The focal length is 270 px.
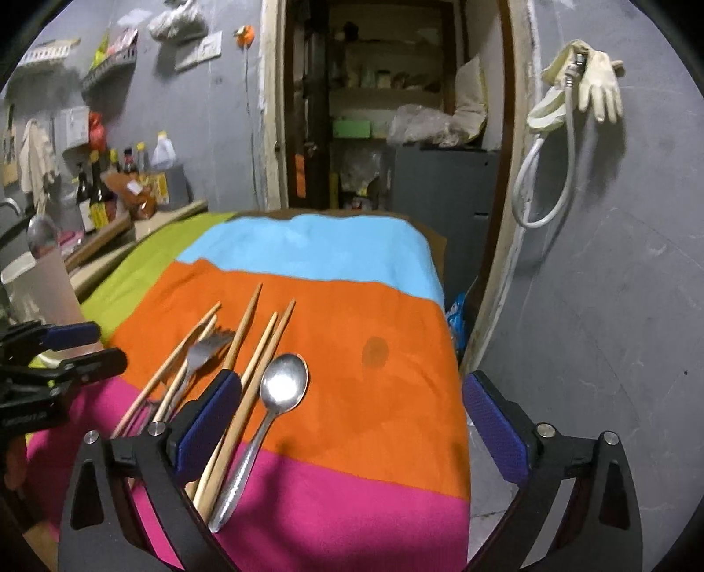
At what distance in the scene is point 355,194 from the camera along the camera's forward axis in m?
1.86

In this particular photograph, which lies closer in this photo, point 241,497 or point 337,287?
point 241,497

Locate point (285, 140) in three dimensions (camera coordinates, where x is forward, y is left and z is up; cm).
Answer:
(67.4, 18.4, 44.2)

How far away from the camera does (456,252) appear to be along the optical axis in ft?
3.71

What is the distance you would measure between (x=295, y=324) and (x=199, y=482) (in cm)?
16.1

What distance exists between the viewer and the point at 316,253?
1.126ft

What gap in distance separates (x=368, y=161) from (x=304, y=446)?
1.90 m

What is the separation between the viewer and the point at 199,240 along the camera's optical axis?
384 mm

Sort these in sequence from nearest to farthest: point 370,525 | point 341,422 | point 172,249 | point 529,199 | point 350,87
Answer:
point 370,525
point 341,422
point 172,249
point 529,199
point 350,87

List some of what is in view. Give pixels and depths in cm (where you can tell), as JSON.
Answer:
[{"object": "spoon", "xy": [281, 387], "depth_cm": 17.6}, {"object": "open doorway", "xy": [387, 110], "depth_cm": 158.0}, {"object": "caddy", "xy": [39, 281]}, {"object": "fork", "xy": [203, 352], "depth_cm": 19.3}]

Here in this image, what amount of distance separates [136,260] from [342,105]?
1.80 m

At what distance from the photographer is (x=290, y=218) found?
1.502ft

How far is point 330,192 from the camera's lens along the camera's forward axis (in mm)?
1598

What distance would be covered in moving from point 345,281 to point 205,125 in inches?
27.71

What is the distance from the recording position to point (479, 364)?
1.04m

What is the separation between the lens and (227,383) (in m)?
0.10

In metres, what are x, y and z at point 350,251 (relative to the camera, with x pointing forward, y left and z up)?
(0.343, -0.001, 0.055)

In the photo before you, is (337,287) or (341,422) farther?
(337,287)
